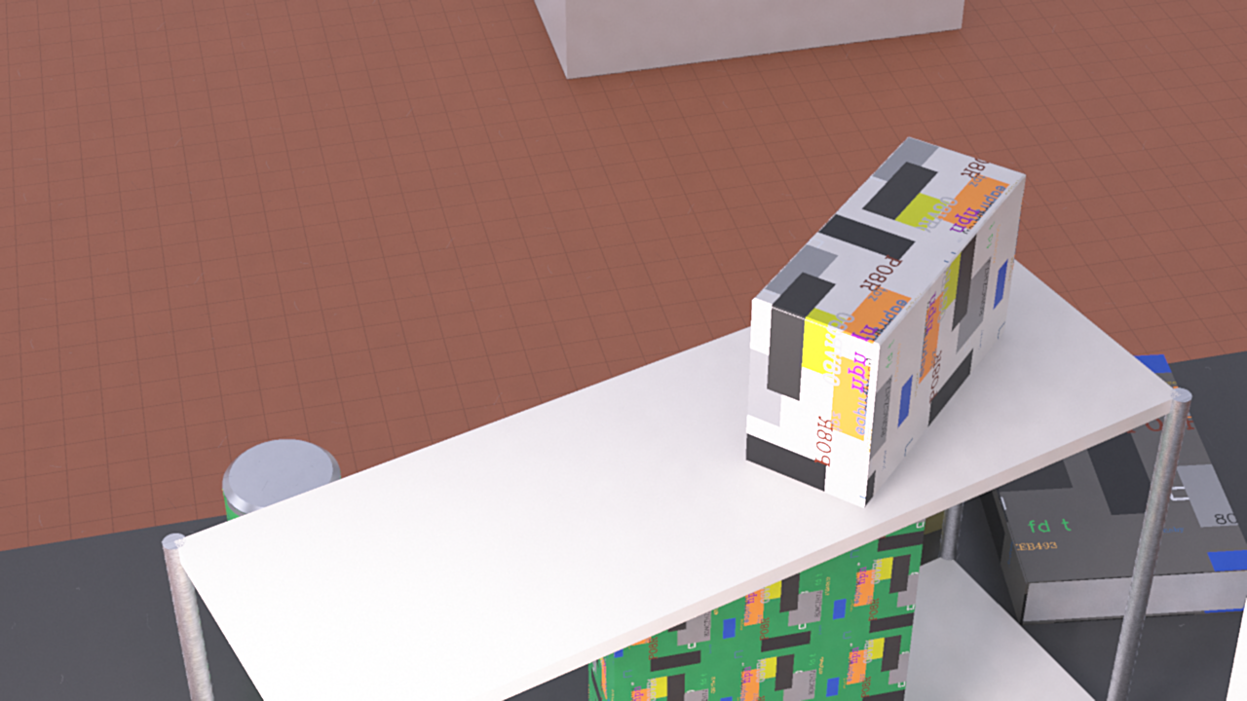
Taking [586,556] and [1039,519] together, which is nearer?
[586,556]

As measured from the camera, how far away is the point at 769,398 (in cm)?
101.0

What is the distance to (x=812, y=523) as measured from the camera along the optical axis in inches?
39.72

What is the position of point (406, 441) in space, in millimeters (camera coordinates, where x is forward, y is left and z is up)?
(2516, 250, -105)

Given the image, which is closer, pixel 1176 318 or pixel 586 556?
pixel 586 556

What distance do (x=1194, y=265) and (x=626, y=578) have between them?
1.95m

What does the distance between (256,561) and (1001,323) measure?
39.4 cm

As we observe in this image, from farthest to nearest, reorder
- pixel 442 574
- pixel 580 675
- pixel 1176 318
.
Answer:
pixel 1176 318
pixel 580 675
pixel 442 574

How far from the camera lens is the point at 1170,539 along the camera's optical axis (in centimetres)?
130.5

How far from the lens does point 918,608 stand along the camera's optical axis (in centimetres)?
129.8

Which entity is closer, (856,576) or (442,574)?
(442,574)

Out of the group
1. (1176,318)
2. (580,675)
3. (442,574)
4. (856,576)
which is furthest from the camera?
(1176,318)

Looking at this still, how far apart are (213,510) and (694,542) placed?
151.0cm

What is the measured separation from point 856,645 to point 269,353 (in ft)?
5.31

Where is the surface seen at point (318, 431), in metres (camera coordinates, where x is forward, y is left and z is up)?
(2.529, 0.355, -0.094)

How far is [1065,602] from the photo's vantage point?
1.29m

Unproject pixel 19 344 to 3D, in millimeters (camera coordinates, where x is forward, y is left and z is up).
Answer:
(2657, 736, 8)

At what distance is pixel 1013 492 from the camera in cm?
133.8

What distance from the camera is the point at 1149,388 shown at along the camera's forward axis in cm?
108.4

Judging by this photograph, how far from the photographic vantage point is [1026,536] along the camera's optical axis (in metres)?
1.31

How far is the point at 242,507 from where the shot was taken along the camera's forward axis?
120.6 centimetres

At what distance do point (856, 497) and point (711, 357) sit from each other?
0.13 m

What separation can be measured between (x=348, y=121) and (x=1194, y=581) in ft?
6.40
